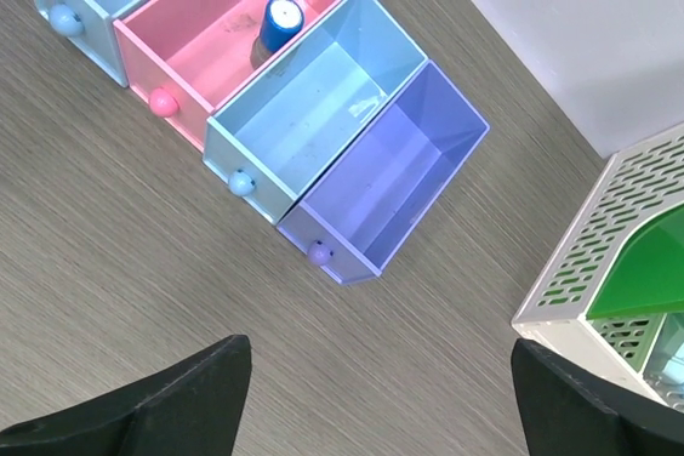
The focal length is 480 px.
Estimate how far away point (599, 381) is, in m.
0.104
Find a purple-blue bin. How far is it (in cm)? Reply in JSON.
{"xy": [354, 218], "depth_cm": 40.5}
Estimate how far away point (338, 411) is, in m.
0.386
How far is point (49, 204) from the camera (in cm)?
31.9
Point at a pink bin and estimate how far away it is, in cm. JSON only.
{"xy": [184, 47], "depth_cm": 36.3}
